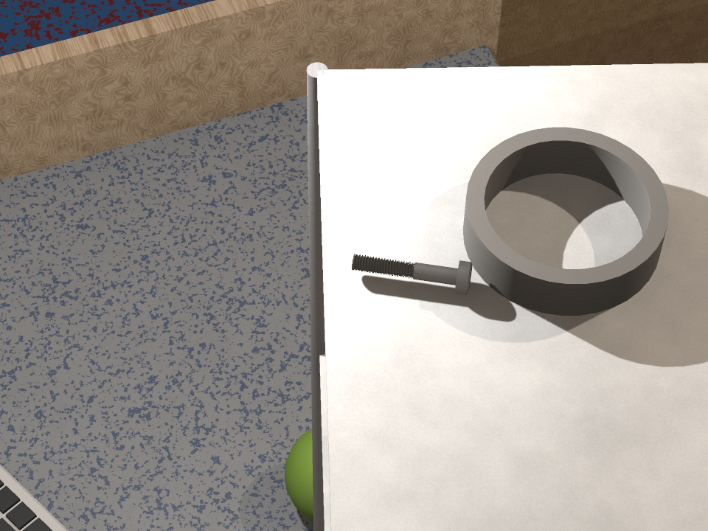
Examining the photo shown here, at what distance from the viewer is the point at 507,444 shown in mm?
754

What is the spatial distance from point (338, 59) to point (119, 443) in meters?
0.411

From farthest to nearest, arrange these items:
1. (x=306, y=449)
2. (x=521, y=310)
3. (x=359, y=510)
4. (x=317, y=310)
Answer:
(x=306, y=449), (x=317, y=310), (x=521, y=310), (x=359, y=510)

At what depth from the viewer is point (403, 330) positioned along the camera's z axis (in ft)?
2.591

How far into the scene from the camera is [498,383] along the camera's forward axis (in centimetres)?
77.3

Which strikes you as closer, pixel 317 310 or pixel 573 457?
pixel 573 457

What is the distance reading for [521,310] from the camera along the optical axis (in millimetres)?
797

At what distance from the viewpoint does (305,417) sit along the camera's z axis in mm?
1365

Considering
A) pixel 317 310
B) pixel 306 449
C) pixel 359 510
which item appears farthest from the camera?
pixel 306 449

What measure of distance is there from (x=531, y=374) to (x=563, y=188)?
0.109 meters

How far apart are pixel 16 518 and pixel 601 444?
0.650 m

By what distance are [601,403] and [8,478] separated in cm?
66.4

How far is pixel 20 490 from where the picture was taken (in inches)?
51.45

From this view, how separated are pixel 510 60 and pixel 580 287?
1.579 meters

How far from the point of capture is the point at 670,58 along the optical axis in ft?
8.065

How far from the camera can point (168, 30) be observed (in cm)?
144.4

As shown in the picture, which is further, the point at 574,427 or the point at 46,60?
the point at 46,60

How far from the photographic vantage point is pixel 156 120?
4.991ft

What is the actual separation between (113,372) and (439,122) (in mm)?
592

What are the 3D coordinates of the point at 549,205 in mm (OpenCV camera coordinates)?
(92, -28, 834)

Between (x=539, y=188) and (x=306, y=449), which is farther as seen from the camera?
(x=306, y=449)

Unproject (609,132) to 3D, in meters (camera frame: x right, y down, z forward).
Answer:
(0.125, -0.065, 0.863)

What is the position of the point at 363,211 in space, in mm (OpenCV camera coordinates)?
(4, -26, 831)
